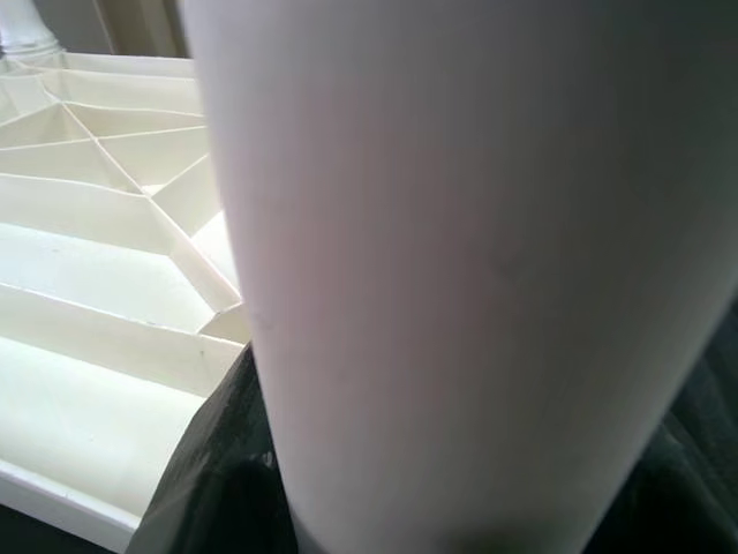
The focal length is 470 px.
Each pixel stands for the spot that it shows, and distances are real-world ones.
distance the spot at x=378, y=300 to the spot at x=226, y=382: 3.5 centimetres
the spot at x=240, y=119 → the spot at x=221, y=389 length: 4.0 centimetres
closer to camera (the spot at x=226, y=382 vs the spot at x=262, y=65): the spot at x=262, y=65
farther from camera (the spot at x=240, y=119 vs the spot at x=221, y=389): the spot at x=221, y=389
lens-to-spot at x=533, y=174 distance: 4.1 centimetres
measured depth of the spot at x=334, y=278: 5.0 centimetres
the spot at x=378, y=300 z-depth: 4.9 centimetres
